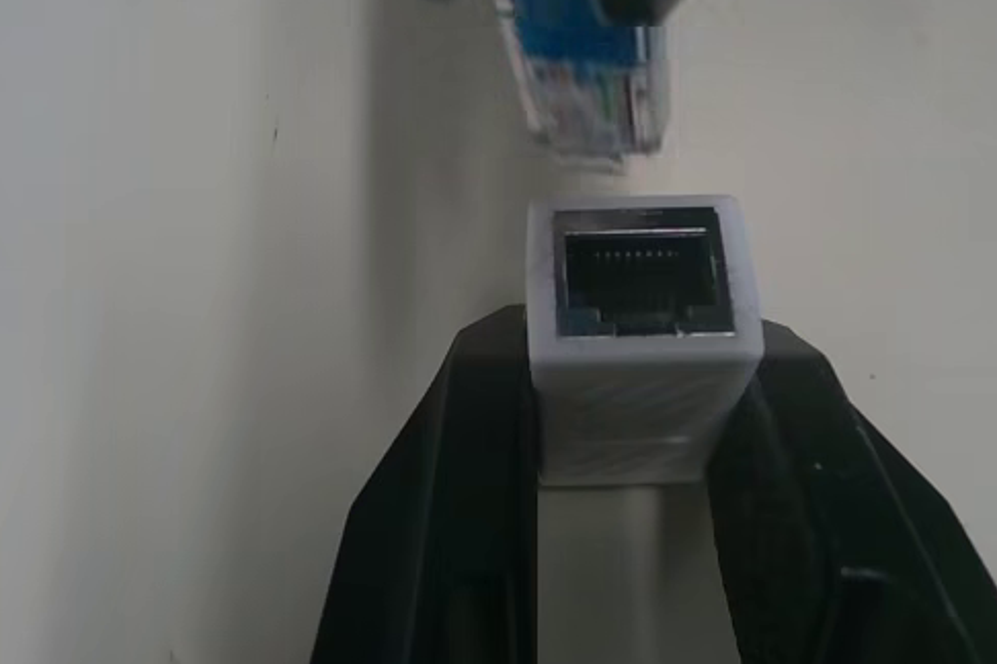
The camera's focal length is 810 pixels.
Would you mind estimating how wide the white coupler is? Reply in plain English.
Roughly 0.8 inches.

